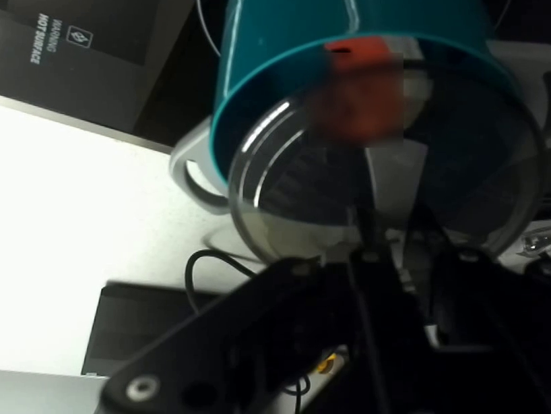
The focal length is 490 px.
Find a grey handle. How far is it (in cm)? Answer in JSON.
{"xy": [191, 150], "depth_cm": 18.0}
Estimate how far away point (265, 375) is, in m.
0.11
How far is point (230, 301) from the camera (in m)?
0.11
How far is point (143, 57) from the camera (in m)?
0.25
